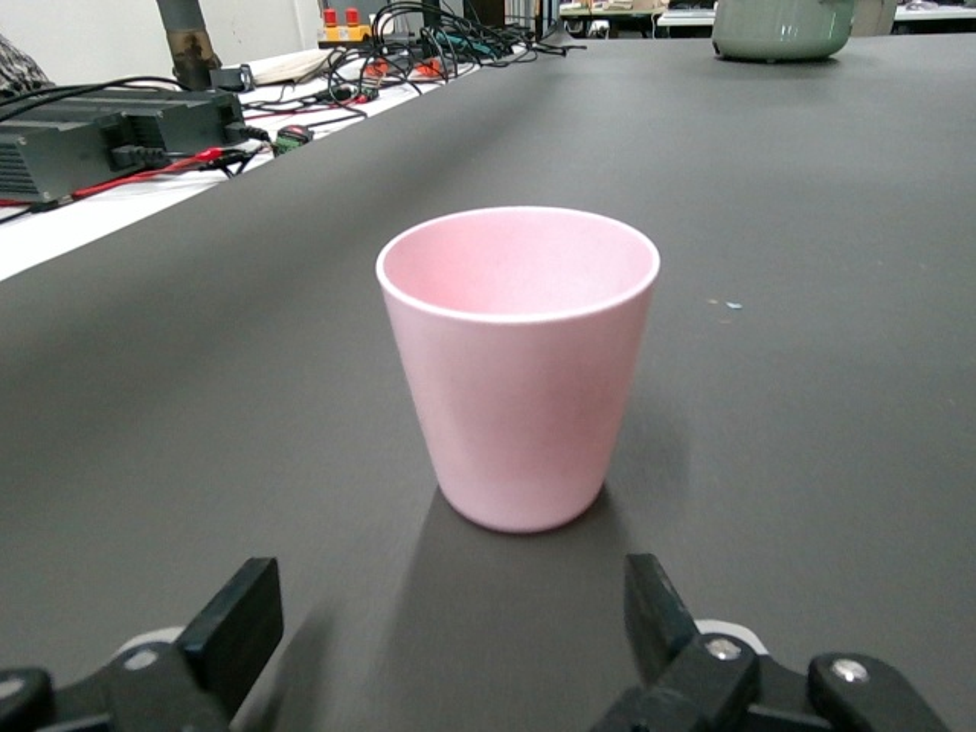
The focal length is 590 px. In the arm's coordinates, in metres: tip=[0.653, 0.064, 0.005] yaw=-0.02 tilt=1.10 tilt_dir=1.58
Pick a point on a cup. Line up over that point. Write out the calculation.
Cup: at (519, 368)
Where the gripper would land: (455, 596)
Error right in the picture ≈ 0.021 m
Error up in the picture ≈ 0.012 m
Picture right, in the arm's axes = (cos(yaw), sin(yaw)) = (cos(-0.02), sin(-0.02)) = (1.000, -0.020)
Picture up, in the arm's axes = (-sin(yaw), cos(yaw)) = (0.020, 1.000)
Move = error right * picture right + error up * picture up = 0.021 * (1.000, -0.020) + 0.012 * (0.020, 1.000) = (0.021, 0.012) m
Goal = tip + move = (0.653, 0.064) + (0.021, 0.012) = (0.674, 0.076) m
Distance to move = sqrt(0.021^2 + 0.012^2) = 0.024 m
Lined up before moving (within 0.02 m)? 0.024 >= 0.02, so no
